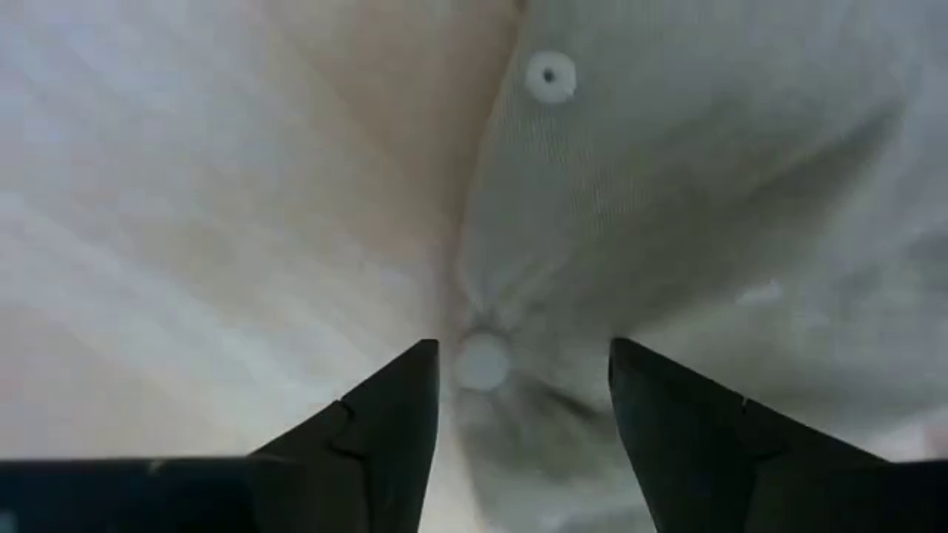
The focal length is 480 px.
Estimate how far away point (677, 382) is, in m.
0.081
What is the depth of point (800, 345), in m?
0.170
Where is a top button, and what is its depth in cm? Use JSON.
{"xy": [551, 67], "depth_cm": 12.4}
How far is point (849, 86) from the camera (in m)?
0.132
